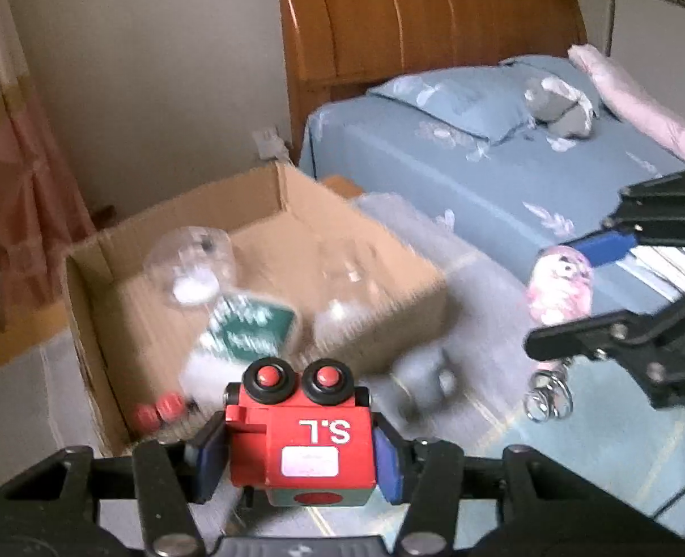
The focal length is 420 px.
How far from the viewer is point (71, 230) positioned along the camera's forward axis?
31.92 inches

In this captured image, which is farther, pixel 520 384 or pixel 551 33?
pixel 551 33

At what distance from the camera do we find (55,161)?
73.9 centimetres

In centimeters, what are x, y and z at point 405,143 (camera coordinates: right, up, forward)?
(14.8, 31.0, 93.1)

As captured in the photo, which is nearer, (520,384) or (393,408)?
(393,408)

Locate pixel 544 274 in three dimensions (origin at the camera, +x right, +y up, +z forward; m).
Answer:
(0.098, 0.004, 0.189)

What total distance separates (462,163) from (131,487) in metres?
0.891

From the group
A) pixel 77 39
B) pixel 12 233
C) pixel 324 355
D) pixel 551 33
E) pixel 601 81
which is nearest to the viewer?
pixel 324 355

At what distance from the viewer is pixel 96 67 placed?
86.4cm

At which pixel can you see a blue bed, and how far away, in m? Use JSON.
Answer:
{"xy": [474, 166], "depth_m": 0.854}

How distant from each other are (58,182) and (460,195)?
84.1 centimetres

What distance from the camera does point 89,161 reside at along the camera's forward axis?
3.237ft

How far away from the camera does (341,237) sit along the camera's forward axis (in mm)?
397

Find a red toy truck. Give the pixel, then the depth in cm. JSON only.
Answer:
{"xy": [301, 450], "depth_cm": 12.1}

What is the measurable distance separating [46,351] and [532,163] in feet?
3.183

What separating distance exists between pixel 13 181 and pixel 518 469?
920 millimetres

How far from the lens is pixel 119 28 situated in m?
0.845

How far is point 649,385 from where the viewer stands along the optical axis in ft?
0.381

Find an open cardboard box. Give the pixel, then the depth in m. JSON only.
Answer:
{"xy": [281, 195], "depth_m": 0.464}

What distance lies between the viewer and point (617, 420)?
28.5 cm
